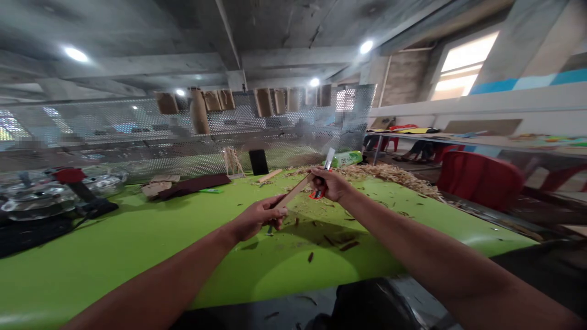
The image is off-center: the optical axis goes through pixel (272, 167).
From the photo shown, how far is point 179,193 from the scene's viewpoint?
0.605 metres

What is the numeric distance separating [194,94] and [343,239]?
2.586 feet

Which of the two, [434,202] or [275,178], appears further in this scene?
[275,178]

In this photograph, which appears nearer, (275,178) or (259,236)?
(259,236)

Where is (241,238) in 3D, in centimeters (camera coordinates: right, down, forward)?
(-6.1, 18.4, 28.6)

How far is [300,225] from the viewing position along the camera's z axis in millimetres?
378

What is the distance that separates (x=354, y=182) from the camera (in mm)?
594

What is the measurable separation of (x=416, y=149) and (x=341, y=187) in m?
3.873

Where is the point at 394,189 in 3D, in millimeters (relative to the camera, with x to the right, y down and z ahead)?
(436, 104, 520)

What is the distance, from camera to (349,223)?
0.367m

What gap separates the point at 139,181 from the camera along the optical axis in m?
0.759

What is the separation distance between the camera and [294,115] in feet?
23.384

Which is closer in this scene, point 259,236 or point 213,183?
point 259,236

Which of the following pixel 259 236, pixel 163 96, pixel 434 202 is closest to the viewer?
pixel 259 236

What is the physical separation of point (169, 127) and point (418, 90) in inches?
417.75

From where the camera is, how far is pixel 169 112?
58.2 cm

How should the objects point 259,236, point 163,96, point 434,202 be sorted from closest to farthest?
1. point 259,236
2. point 434,202
3. point 163,96

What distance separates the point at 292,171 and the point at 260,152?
212 mm

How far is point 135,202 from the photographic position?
58.0 cm

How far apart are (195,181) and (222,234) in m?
0.543

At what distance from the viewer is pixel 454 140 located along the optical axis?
1.350m

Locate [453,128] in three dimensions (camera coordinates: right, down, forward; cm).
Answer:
(208.1, -59.5, 166.2)

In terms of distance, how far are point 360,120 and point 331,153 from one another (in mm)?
552
